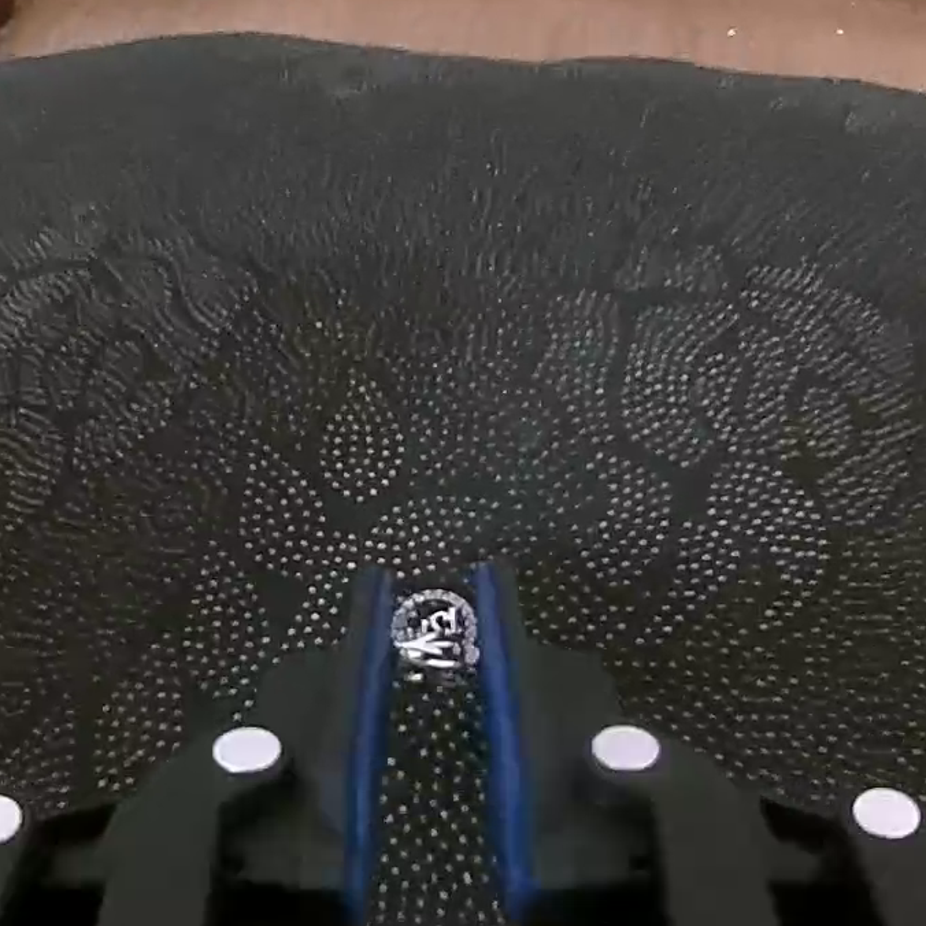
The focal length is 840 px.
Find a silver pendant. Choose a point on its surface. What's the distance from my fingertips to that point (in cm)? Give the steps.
Where the fingertips would meet: pixel (442, 616), depth: about 12.9 cm
Silver pendant: pixel (434, 626), depth: about 14.7 cm
Forward = object depth - fingertip depth = 14.7 - 12.9 = 1.8 cm
Right of the fingertips: about -0.1 cm
Down from the fingertips: about 0.7 cm
Straight-line distance = sqrt(forward^2 + right^2 + down^2) = sqrt(1.8^2 + (-0.1)^2 + 0.7^2) = 1.9 cm
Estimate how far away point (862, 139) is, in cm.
23.3
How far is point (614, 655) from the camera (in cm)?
14.4
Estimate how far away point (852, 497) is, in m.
0.159
